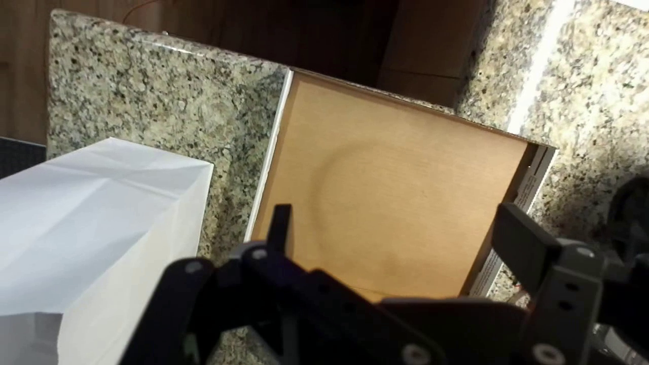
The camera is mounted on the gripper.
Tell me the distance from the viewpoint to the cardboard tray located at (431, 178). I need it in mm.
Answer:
583 mm.
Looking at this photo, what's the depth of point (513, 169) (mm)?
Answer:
591 mm.
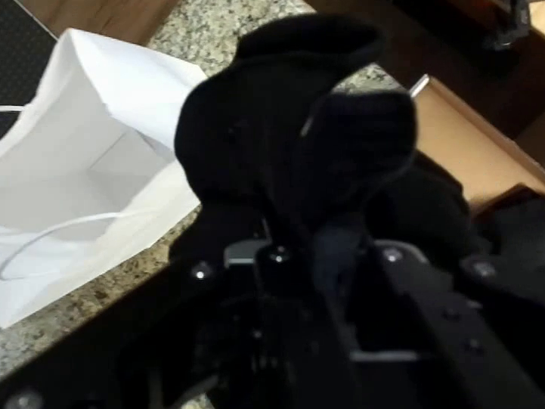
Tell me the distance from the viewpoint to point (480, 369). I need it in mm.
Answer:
90 mm.
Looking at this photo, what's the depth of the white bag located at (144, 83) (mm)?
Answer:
469 mm.
